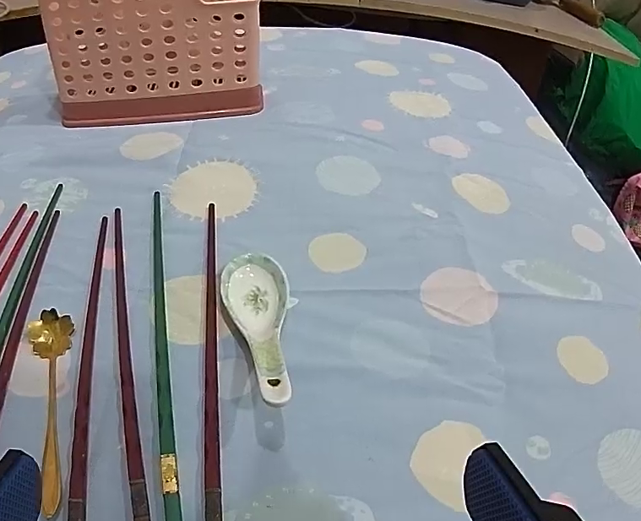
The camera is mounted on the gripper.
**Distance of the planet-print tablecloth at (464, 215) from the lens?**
14.2 inches

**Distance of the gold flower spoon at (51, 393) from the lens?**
9.2 inches

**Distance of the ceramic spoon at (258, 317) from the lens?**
11.0 inches

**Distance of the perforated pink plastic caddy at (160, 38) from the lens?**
15.2 inches

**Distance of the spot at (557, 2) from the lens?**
35.3 inches

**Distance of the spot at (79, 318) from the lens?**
10.7 inches

